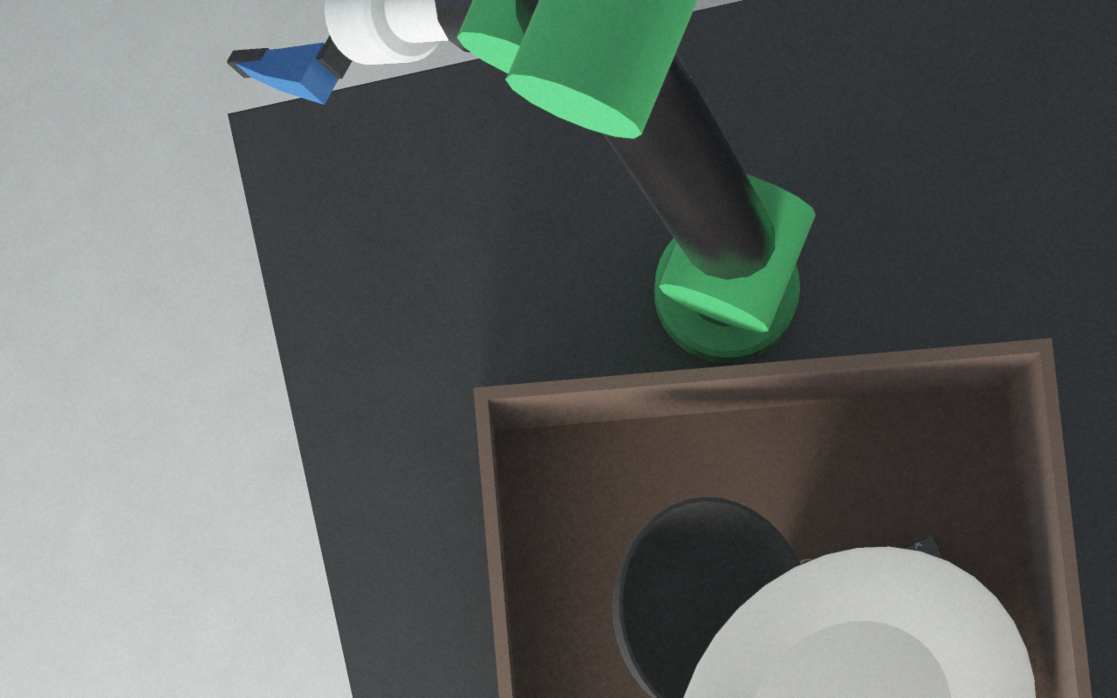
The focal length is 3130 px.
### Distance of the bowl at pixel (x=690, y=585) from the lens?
220 cm

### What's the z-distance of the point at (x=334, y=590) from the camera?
230 cm

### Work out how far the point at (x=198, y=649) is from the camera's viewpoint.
311 cm

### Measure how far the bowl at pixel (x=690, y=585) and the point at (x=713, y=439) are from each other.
16 cm

